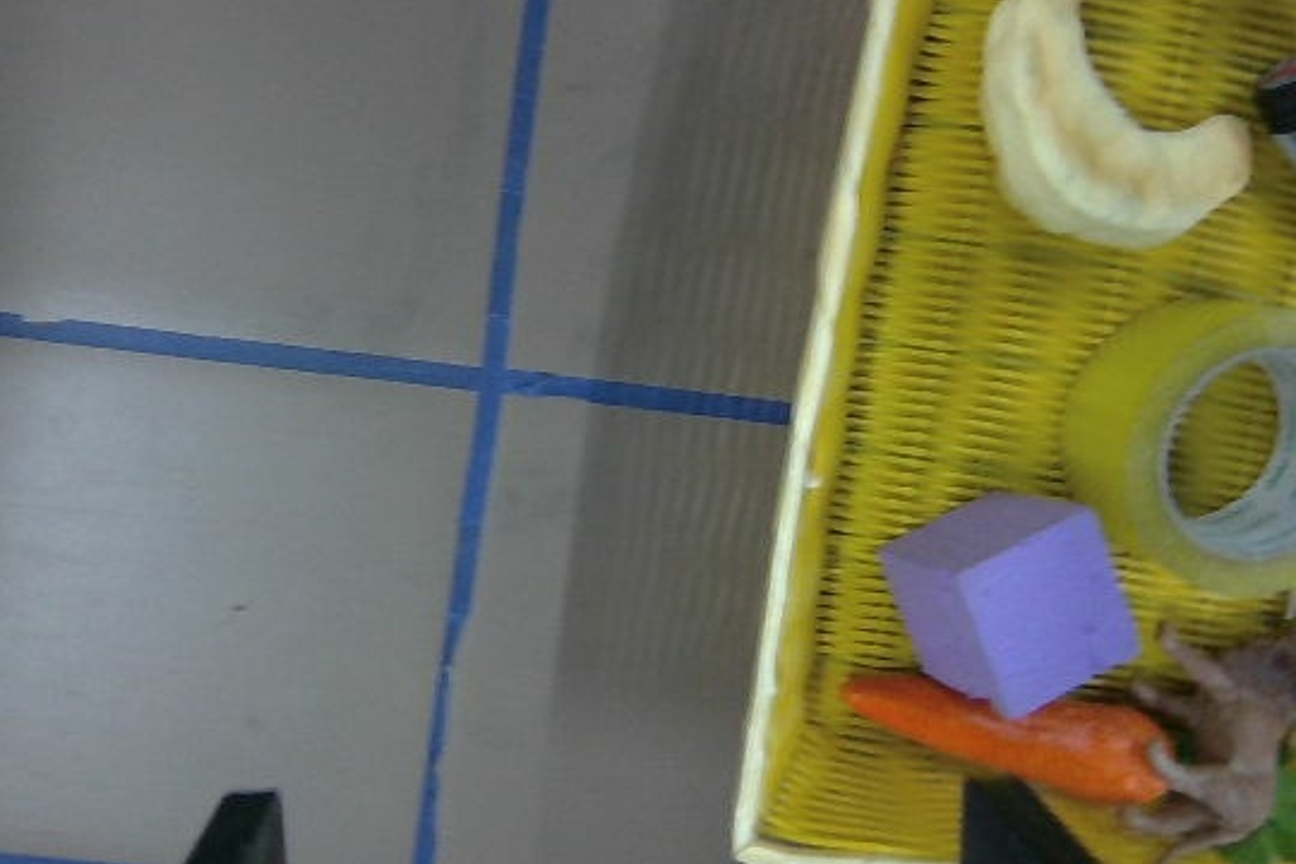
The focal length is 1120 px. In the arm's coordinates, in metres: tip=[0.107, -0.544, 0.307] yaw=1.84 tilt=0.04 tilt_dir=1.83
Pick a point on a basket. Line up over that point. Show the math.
Basket: at (956, 322)
Going straight down, the gripper lands at: (536, 473)
Gap right in the picture: about 0.171 m
Gap up in the picture: about 0.057 m
Picture right, in the arm's axes = (cos(yaw), sin(yaw)) = (cos(1.84), sin(1.84)) = (-0.266, 0.964)
Picture up, in the arm's axes = (-sin(yaw), cos(yaw)) = (-0.964, -0.266)
Move = gap right * picture right + gap up * picture up = 0.171 * (-0.266, 0.964) + 0.057 * (-0.964, -0.266) = (-0.100, 0.150) m
Goal = tip + move = (0.107, -0.544) + (-0.100, 0.150) = (0.007, -0.394) m
Distance to move = sqrt((-0.100)^2 + 0.150^2) = 0.180 m
Lined up before the move (within 0.02 m)? 0.180 >= 0.02, so no
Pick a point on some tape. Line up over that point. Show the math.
Tape: at (1143, 380)
Going straight down, the gripper lands at: (536, 473)
Gap right in the picture: about 0.227 m
Gap up in the picture: about 0.036 m
Picture right, in the arm's axes = (cos(yaw), sin(yaw)) = (cos(1.84), sin(1.84)) = (-0.266, 0.964)
Picture up, in the arm's axes = (-sin(yaw), cos(yaw)) = (-0.964, -0.266)
Move = gap right * picture right + gap up * picture up = 0.227 * (-0.266, 0.964) + 0.036 * (-0.964, -0.266) = (-0.095, 0.209) m
Goal = tip + move = (0.107, -0.544) + (-0.095, 0.209) = (0.012, -0.335) m
Distance to move = sqrt((-0.095)^2 + 0.209^2) = 0.230 m
Lined up before the move (within 0.02 m)? 0.230 >= 0.02, so no
